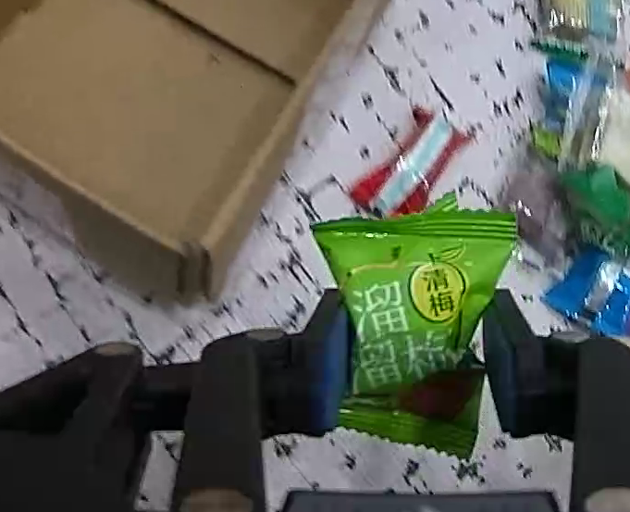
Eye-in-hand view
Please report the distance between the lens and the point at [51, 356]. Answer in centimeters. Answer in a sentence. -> Looking through the camera, the point at [51, 356] is about 28.0 centimeters away.
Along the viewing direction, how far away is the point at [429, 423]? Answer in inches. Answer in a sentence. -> Along the camera's viewing axis, the point at [429, 423] is 5.8 inches out.
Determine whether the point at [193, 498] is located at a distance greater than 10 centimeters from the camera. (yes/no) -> No.
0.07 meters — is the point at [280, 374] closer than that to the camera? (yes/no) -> No.
